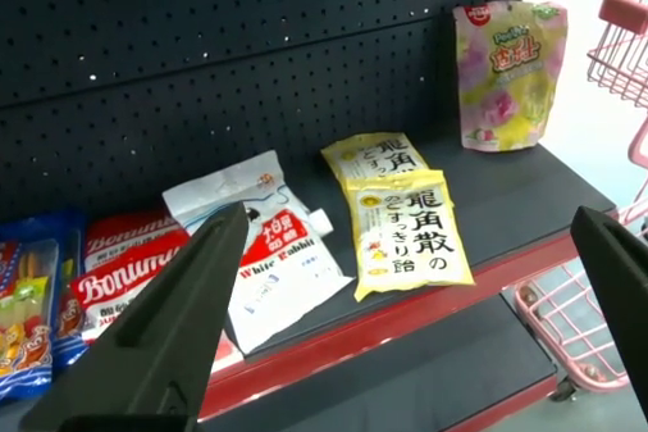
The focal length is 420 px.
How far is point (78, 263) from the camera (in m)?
0.489
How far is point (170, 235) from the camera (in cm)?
47.7
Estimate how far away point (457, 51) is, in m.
0.576
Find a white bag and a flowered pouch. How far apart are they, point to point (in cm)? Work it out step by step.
White bag: at (260, 250), depth ≈ 46.5 cm
Flowered pouch: at (510, 71), depth ≈ 58.7 cm
Gap in the image plane ≈ 40.2 cm
Depth gap = 58.7 - 46.5 = 12.2 cm
Straight-line distance = √(gap in the image plane² + depth gap²) = √(40.2² + 12.2²) = 42.0 cm
